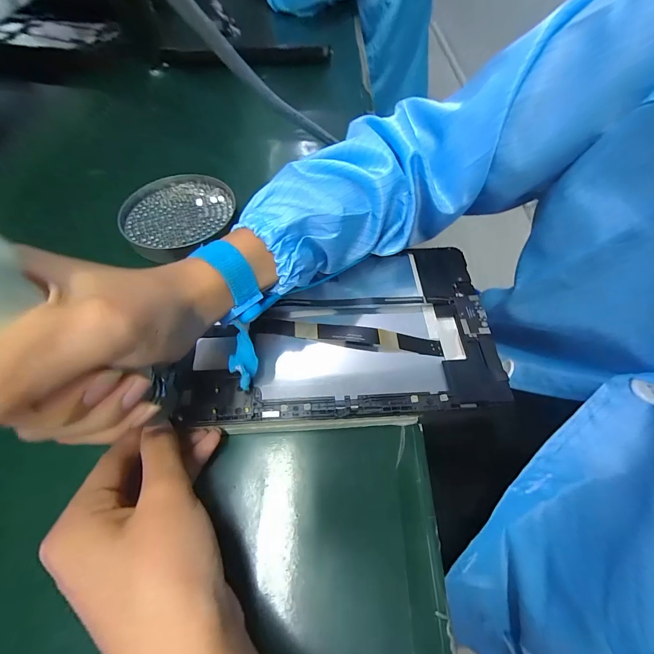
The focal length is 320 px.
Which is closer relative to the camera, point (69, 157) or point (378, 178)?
point (378, 178)

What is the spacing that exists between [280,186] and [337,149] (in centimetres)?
5.3

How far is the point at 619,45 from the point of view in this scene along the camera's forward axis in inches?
6.59

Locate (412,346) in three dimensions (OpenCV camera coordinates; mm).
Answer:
(64, 15, 244)

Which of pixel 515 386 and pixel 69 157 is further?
pixel 69 157

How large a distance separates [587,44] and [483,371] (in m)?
0.198

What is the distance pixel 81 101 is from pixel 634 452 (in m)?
0.901

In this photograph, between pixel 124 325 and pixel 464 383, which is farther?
pixel 464 383

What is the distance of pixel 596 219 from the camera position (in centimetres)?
19.8

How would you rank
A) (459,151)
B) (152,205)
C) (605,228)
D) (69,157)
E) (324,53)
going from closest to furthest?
(605,228) → (459,151) → (152,205) → (324,53) → (69,157)

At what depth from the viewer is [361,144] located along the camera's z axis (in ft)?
0.750

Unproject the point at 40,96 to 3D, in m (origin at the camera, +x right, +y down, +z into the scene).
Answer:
(-0.524, -0.422, 0.593)

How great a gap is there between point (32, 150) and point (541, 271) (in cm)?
94.0

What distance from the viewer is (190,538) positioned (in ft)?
0.491

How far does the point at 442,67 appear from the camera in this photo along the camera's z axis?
111.4 cm

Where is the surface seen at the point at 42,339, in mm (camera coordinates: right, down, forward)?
(-89, 4, 101)

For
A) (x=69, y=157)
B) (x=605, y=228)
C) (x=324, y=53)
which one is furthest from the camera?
(x=69, y=157)

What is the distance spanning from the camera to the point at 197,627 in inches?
5.02

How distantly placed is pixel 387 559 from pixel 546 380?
187mm

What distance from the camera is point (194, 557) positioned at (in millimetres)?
145

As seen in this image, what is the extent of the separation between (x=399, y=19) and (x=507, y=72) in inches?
34.04

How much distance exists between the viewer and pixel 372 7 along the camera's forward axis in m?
0.765

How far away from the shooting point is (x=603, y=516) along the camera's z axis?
0.201 m
